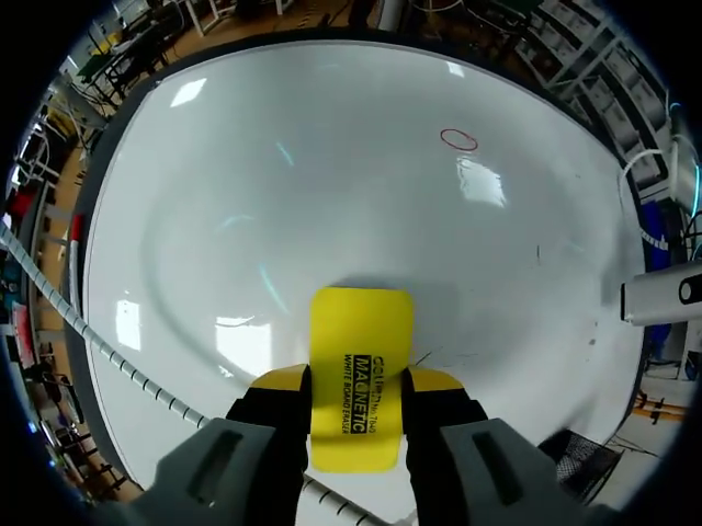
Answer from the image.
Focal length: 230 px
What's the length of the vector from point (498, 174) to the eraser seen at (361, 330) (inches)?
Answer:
Approx. 6.4 inches.
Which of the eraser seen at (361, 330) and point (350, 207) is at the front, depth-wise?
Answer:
The eraser seen at (361, 330).
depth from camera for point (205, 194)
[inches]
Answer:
Approx. 5.3 inches.
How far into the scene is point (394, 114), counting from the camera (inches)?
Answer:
Approx. 6.0 inches.
